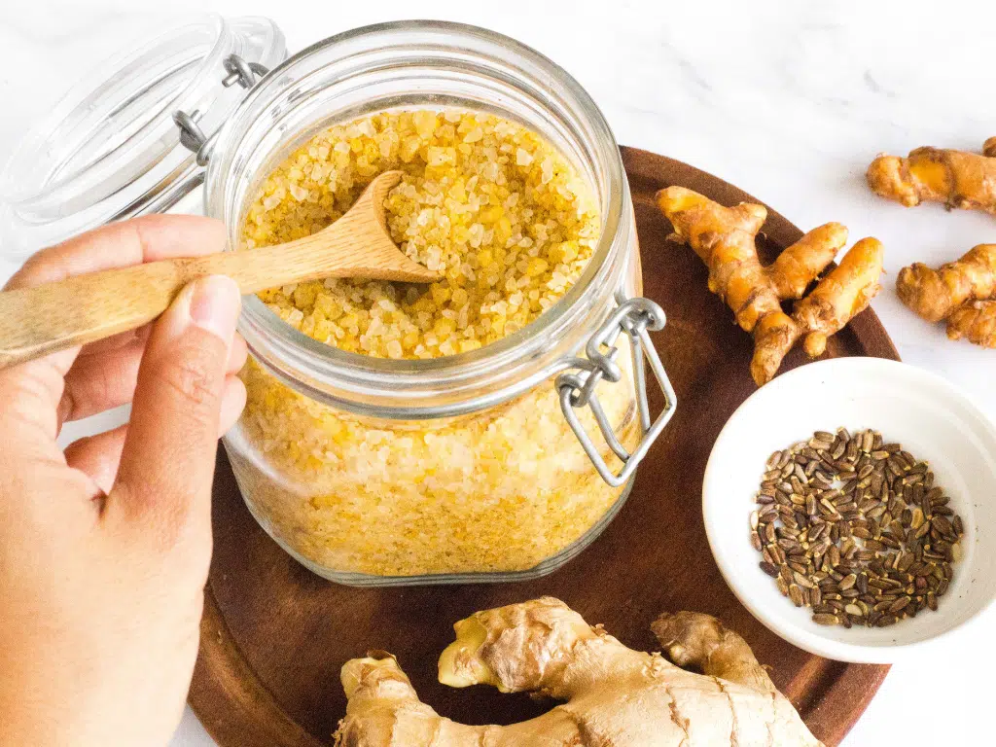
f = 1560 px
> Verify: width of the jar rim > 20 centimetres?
no
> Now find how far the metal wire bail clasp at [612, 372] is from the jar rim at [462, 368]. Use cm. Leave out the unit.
3.5
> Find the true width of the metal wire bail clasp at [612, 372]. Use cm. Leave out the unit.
2.7
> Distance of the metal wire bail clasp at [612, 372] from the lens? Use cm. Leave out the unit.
35.0
